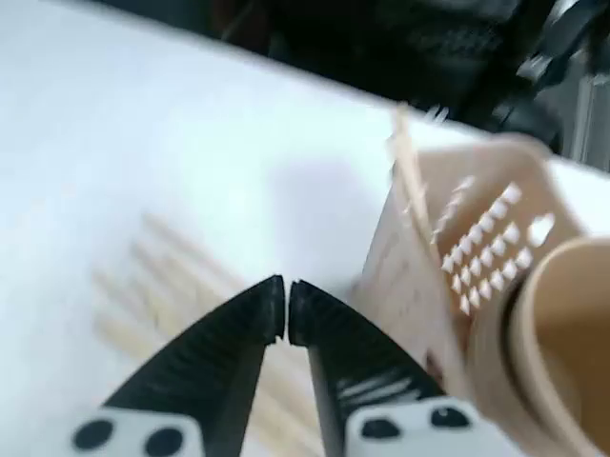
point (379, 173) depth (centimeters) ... 36.1
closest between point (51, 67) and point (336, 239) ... point (336, 239)
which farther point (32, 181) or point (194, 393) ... point (32, 181)
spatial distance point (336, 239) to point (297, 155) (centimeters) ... 8.4
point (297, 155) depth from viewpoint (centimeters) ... 36.8
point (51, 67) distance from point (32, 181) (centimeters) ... 12.8
